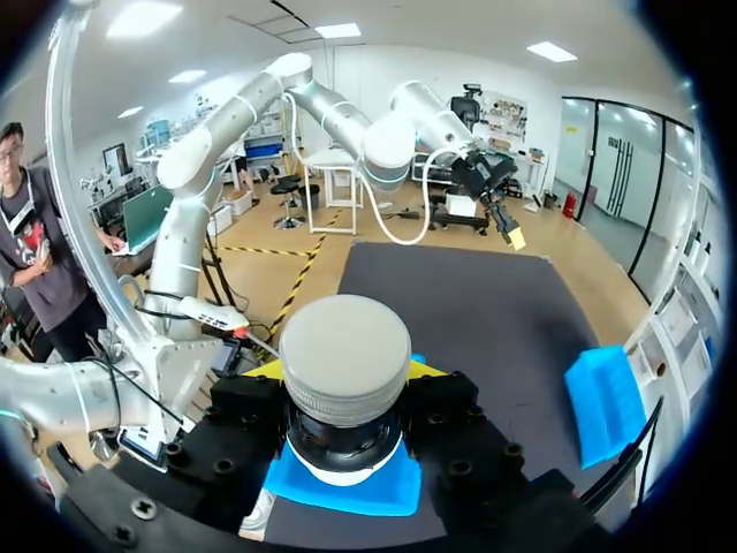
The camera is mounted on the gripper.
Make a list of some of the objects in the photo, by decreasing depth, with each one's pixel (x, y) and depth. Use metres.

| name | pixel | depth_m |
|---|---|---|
| blue plastic bin | [253, 152] | 3.692 |
| white box | [240, 205] | 2.852 |
| white box | [221, 219] | 2.501 |
| black stool | [287, 186] | 2.397 |
| white box | [456, 205] | 2.374 |
| white table | [328, 160] | 2.043 |

